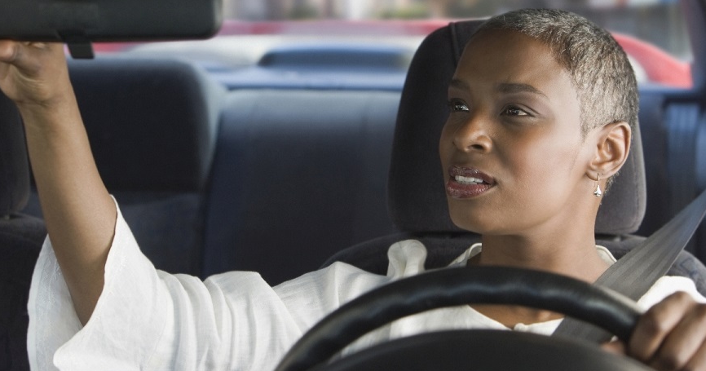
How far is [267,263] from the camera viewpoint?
2.30m

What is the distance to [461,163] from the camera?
1415 millimetres

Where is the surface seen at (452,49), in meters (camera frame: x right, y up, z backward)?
(0.15, 0.21, -1.73)

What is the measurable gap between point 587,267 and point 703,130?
1.24 meters

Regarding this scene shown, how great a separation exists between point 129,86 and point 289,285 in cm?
108

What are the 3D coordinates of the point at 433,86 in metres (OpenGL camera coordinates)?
(0.12, 0.15, -1.70)

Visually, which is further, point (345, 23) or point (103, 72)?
point (345, 23)

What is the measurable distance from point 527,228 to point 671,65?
5.74ft

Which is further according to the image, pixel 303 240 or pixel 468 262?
pixel 303 240

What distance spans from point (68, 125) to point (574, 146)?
2.17 feet

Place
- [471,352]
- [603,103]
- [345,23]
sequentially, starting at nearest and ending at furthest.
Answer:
[471,352] → [603,103] → [345,23]

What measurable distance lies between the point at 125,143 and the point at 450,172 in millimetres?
1219

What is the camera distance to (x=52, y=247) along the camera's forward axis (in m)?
1.35

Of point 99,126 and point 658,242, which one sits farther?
point 99,126

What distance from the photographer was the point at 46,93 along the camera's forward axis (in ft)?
4.07

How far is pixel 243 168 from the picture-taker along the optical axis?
2.50m

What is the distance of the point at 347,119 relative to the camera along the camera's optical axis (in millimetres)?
2551

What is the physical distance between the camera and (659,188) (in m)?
2.63

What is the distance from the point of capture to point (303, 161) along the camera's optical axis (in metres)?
2.48

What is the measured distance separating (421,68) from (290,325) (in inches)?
19.5

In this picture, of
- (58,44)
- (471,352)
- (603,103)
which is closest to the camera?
(471,352)

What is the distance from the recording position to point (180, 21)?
0.91m

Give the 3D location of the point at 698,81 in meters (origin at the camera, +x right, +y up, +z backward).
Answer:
(0.87, 0.26, -2.80)
